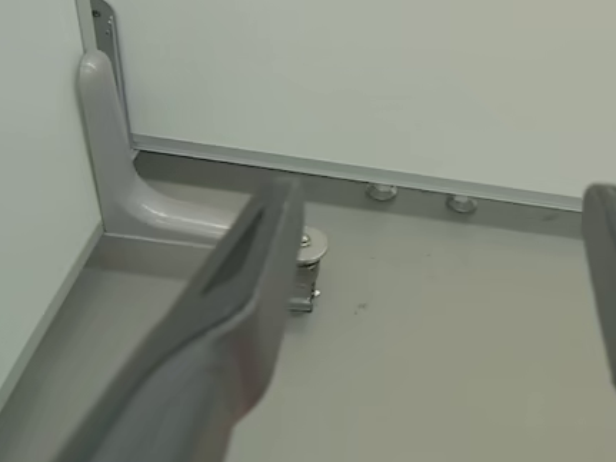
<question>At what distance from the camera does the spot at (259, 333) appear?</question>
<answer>That's 3.5 in.</answer>
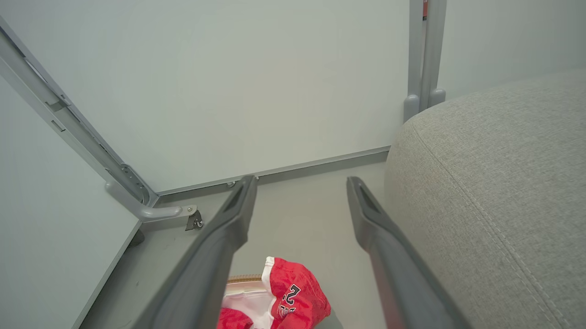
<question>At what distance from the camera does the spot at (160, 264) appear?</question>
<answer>That's 27.8 in.</answer>
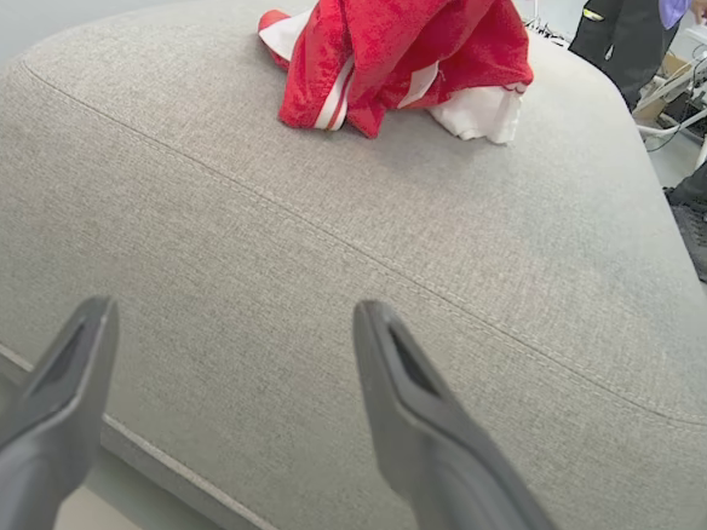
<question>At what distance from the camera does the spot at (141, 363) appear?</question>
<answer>That's 14.8 in.</answer>
